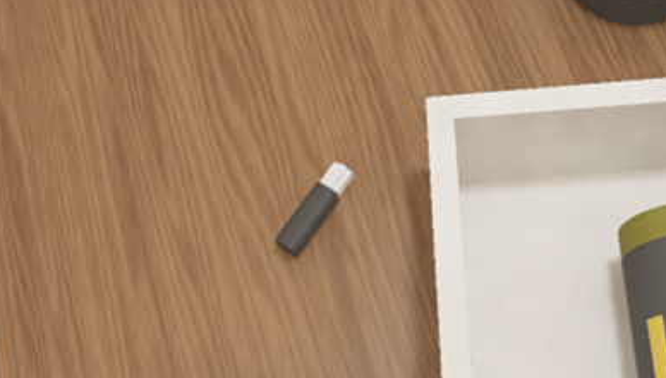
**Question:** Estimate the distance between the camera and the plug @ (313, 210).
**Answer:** 0.539 meters

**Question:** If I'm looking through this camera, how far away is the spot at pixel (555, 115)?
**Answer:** 0.482 meters

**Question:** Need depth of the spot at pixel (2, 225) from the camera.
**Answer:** 0.580 meters

